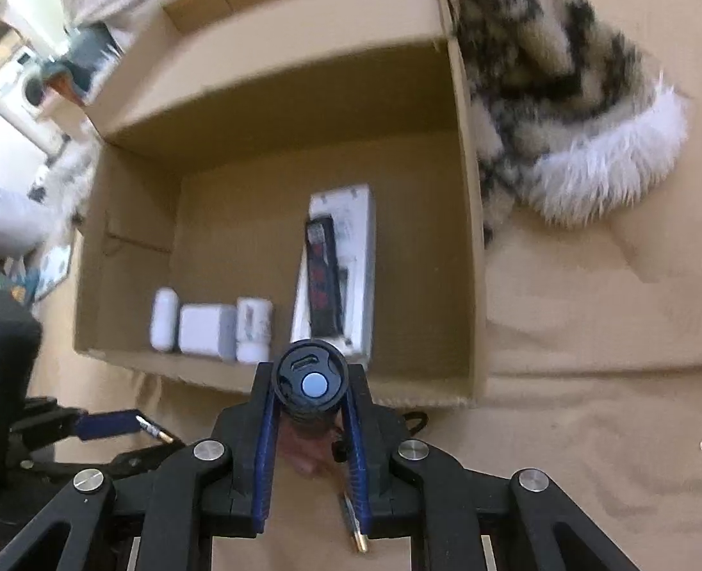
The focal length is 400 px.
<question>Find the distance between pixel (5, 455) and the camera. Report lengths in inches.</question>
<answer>4.4</answer>
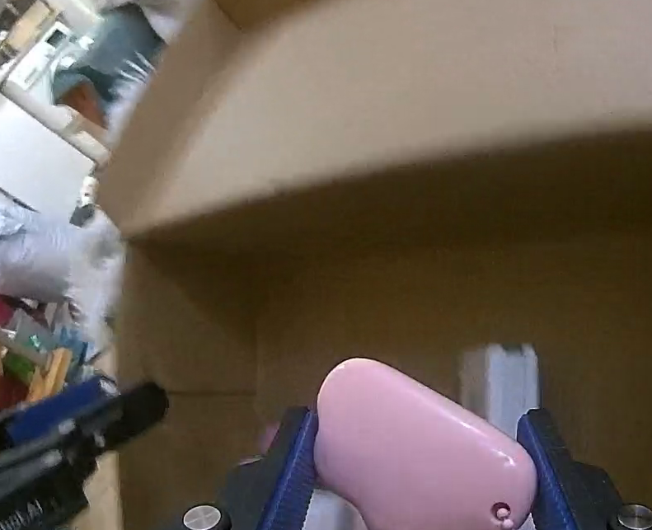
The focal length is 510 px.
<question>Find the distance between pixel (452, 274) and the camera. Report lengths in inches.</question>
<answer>9.7</answer>
